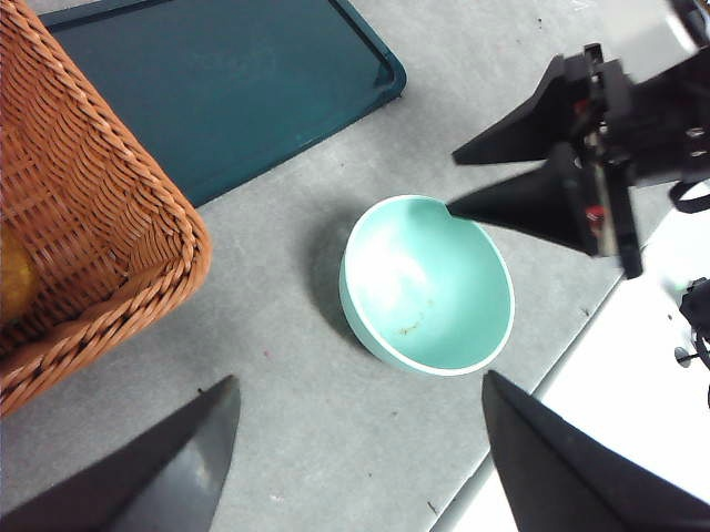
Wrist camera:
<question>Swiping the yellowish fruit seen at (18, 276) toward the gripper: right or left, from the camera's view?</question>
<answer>right</answer>
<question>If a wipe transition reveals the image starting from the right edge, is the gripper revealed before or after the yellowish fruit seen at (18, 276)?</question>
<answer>before</answer>
